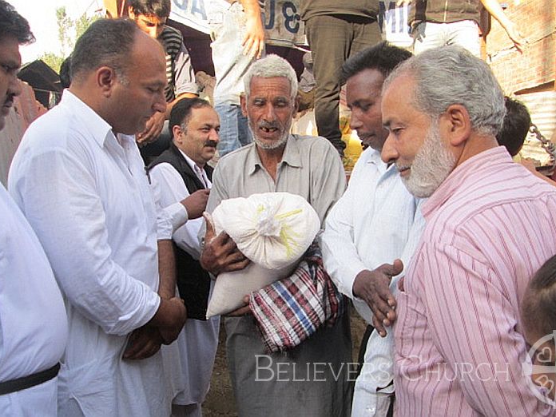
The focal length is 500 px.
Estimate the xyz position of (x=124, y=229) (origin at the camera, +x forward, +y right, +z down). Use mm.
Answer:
(1881, -576, 79)

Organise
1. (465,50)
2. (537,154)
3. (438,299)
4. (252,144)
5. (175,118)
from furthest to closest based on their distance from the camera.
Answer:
1. (537,154)
2. (175,118)
3. (252,144)
4. (465,50)
5. (438,299)

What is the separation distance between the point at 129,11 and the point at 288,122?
2481mm

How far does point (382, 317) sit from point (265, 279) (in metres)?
0.55

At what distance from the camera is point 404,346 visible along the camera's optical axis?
1.45m

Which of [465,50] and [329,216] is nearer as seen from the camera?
[465,50]

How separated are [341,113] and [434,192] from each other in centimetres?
357

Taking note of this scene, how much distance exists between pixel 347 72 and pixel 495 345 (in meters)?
1.57

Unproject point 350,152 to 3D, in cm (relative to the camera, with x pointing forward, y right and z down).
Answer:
(469, 68, -52)

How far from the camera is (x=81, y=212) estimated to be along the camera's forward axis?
1664mm

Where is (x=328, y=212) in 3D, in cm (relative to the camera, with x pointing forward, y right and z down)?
(234, 24, 2)

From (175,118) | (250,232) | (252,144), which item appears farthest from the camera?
(175,118)

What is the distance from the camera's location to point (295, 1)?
203 inches

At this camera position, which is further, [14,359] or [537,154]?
[537,154]

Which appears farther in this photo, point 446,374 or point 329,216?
point 329,216

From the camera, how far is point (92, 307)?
1715 millimetres

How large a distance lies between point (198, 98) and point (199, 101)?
0.11 m

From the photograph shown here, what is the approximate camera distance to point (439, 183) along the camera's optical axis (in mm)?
1454

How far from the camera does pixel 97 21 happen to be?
203cm

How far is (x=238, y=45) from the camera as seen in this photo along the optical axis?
13.8 feet

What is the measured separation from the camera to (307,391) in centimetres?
221

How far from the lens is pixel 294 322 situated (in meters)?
1.96

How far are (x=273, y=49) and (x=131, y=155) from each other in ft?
13.4
